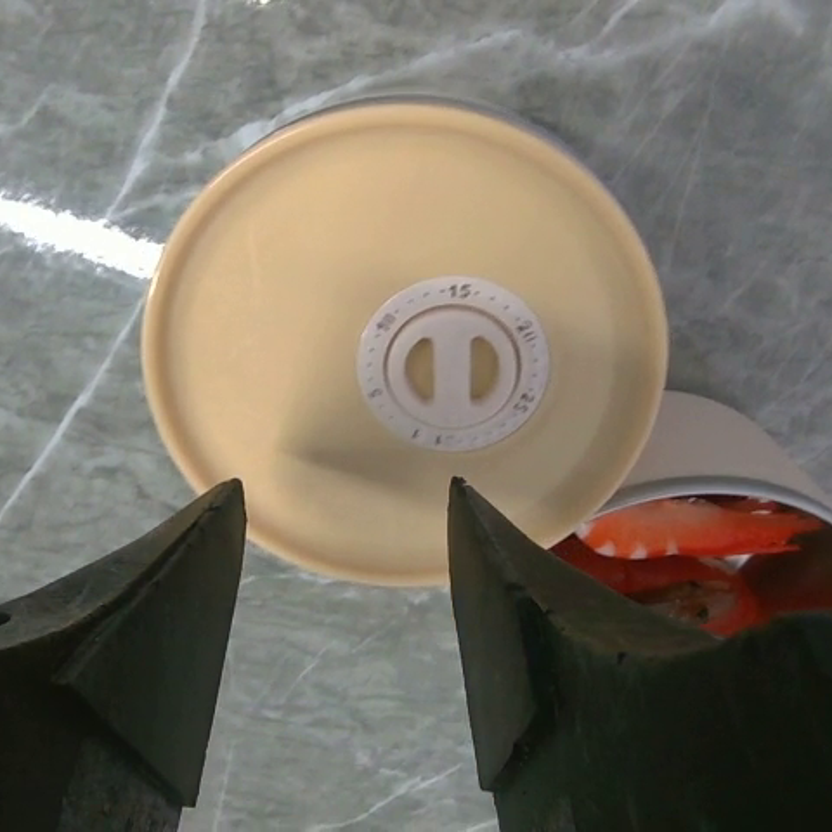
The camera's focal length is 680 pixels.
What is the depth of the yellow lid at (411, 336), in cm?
14.9
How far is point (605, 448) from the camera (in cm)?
15.6
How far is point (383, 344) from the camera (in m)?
0.152
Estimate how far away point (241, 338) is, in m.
0.152
